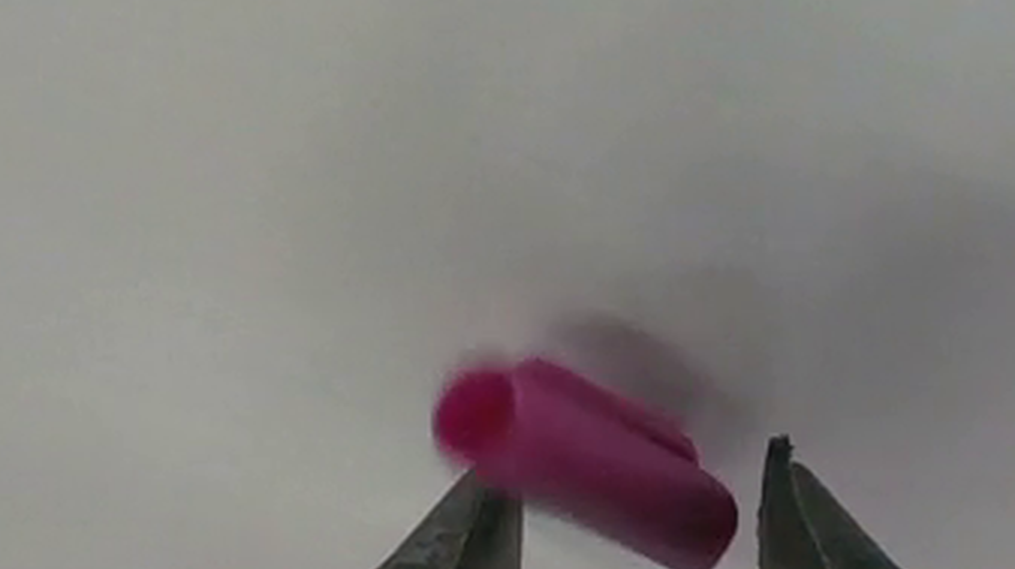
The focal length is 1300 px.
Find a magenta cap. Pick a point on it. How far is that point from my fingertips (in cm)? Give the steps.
Where the fingertips would meet: at (641, 473), depth ≈ 14.9 cm
Magenta cap: at (576, 447), depth ≈ 13.0 cm
Ahead = object depth - fingertip depth = 13.0 - 14.9 = -1.9 cm
Right of the fingertips ≈ -0.6 cm
Down from the fingertips ≈ -0.5 cm
Straight-line distance = √(ahead² + right² + down²) = √((-1.9)² + (-0.6)² + (-0.5)²) = 2.1 cm
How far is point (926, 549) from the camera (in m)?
0.179
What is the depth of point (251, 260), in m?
0.120
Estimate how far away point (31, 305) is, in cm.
12.1
